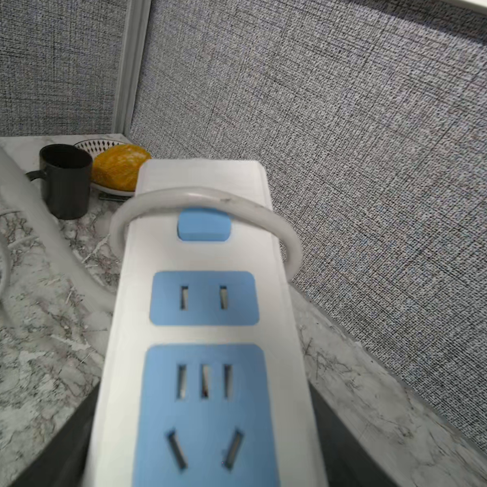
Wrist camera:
Estimate how far from the lens the black mug is. In cm, please. Number only.
=> 47.0
Tell me the actual length of the blue button. In cm, please. Number only.
=> 2.0
Teleop here, how wide is the blue button so I can set the jaws (cm)? Number only.
=> 1.2
What's the depth to the blue button (cm)? Number only.
=> 10.0
